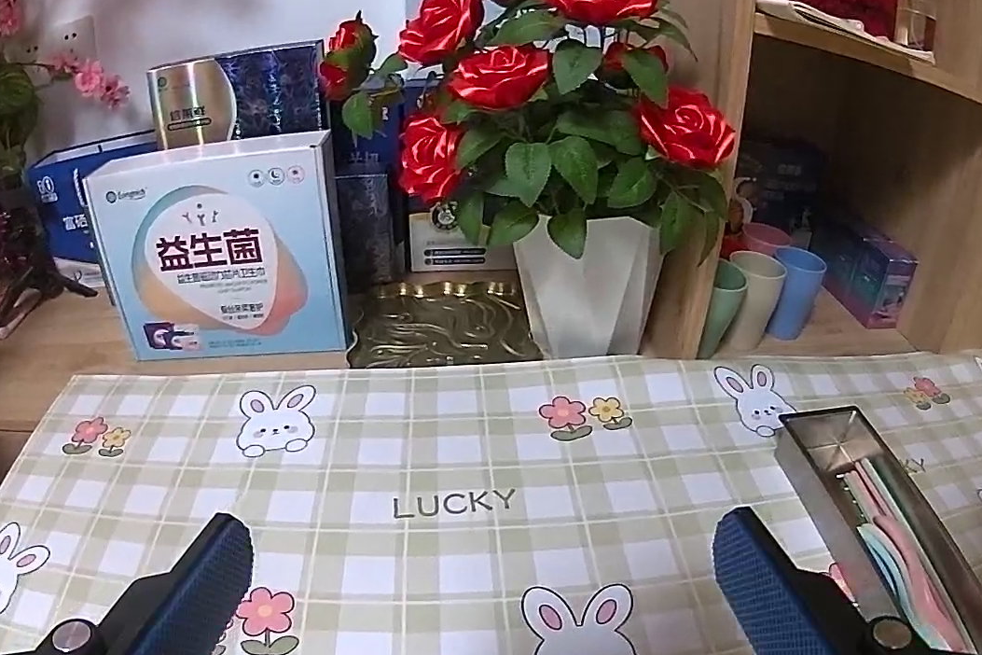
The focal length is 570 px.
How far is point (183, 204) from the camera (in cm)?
51.7
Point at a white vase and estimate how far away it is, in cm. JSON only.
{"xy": [588, 308], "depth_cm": 54.4}
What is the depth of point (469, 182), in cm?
44.6
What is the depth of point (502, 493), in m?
0.43
